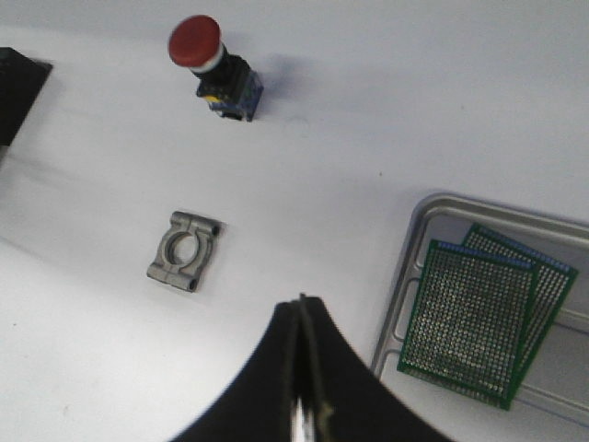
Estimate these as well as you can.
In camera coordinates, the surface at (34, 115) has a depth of 445 mm.
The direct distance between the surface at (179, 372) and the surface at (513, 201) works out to 241 mm.
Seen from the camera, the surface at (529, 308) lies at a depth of 251 mm.
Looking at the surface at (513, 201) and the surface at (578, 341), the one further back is the surface at (513, 201).
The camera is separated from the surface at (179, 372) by 307 mm.
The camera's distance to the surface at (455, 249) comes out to 274 mm.
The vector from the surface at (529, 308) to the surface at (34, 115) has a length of 451 mm.
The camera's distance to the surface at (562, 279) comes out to 251 mm.
